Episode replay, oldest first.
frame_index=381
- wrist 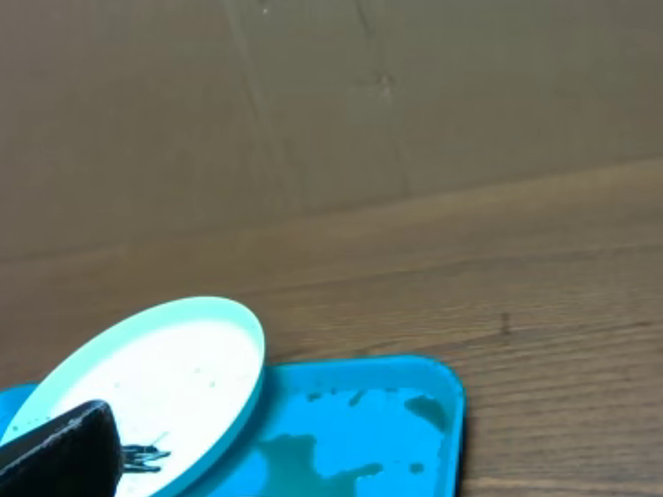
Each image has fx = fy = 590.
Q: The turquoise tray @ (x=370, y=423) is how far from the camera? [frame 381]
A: 35.9 centimetres
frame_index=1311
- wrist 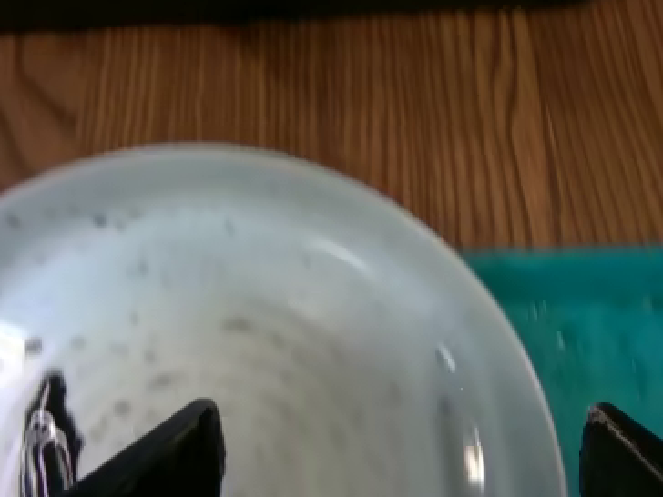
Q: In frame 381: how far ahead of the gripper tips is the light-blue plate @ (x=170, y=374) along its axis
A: 27.6 centimetres
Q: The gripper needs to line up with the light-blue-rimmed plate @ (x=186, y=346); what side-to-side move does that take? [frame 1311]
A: left by 6.2 centimetres
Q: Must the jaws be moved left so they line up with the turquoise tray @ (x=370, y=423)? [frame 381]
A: yep
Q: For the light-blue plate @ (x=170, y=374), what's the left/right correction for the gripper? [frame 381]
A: left by 17.2 centimetres
